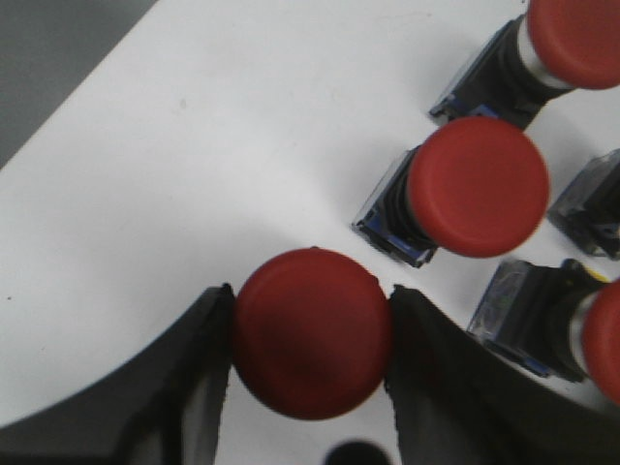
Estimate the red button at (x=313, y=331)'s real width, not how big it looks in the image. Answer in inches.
About 1.5 inches across.

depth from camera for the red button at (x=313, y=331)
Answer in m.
Approximately 0.116 metres.

